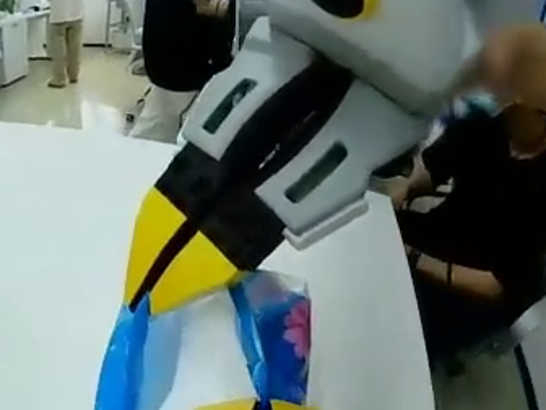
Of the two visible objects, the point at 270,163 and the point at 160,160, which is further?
the point at 160,160

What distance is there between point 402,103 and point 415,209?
1.004m

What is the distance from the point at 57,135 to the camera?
586 millimetres

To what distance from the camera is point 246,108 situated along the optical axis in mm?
123

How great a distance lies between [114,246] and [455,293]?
78.3cm

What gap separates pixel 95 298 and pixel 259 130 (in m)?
0.302

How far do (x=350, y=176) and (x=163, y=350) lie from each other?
0.096 m

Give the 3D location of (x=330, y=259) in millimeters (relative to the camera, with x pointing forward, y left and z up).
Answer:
(457, -79, -73)

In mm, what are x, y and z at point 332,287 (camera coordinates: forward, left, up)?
(415, -75, -102)

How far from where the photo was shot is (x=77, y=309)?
1.011 feet

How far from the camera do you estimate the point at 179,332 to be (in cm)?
12.4

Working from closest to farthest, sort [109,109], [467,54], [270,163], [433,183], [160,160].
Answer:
[467,54] → [270,163] → [160,160] → [433,183] → [109,109]

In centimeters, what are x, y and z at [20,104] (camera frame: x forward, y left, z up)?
(227.7, 215.3, 93.2)

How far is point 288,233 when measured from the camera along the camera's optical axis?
0.115 meters

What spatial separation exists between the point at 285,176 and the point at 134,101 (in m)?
2.835

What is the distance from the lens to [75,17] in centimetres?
239.9

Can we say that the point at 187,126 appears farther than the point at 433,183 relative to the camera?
No

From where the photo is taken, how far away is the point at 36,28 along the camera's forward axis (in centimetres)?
291.1

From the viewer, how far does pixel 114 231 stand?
1.353 feet

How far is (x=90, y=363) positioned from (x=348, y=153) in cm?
29.9

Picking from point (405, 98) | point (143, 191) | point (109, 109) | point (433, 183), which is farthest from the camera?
point (109, 109)

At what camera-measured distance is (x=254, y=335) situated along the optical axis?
121mm

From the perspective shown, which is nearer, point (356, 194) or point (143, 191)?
point (356, 194)
